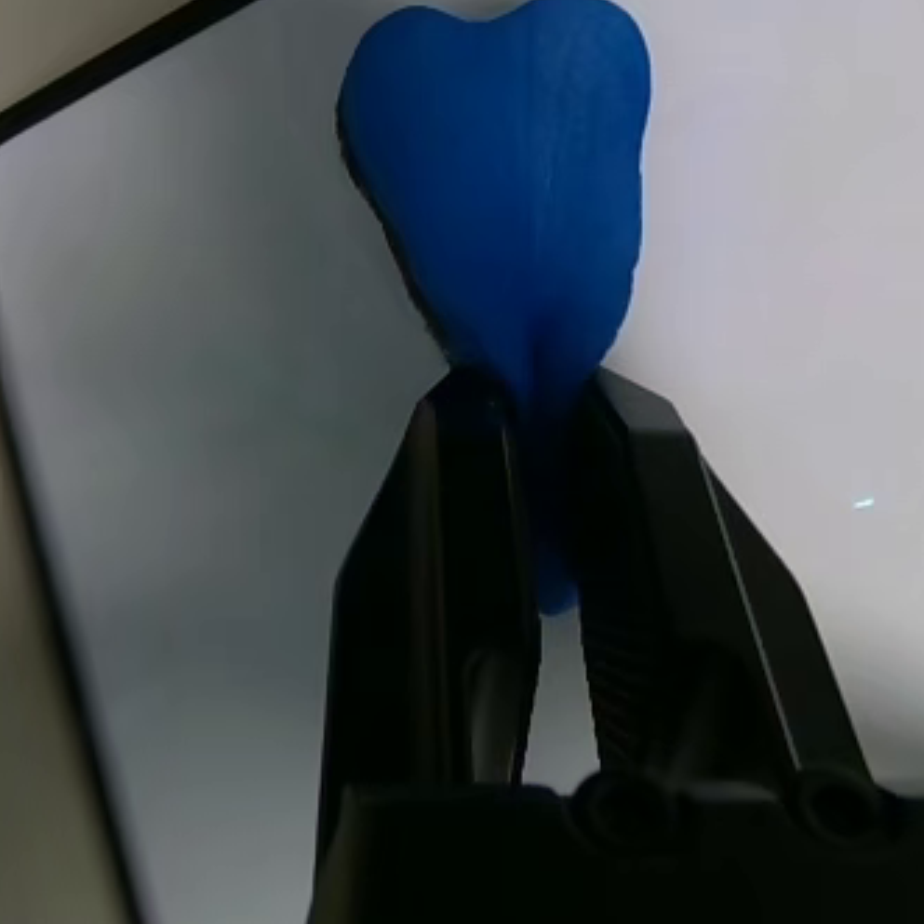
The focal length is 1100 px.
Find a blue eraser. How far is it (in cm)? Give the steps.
Pixel: (492, 138)
Edges: (383, 223), (640, 223)
Size in the image = 640 - 383 = 257 px
Actual size ≈ 3.2 cm
Distance = focal length * actual size / size in the image = 1100 * 3.2 / 257 = 13.7 cm
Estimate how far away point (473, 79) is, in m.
0.13
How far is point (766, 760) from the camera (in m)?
0.08
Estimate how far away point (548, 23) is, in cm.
13.0
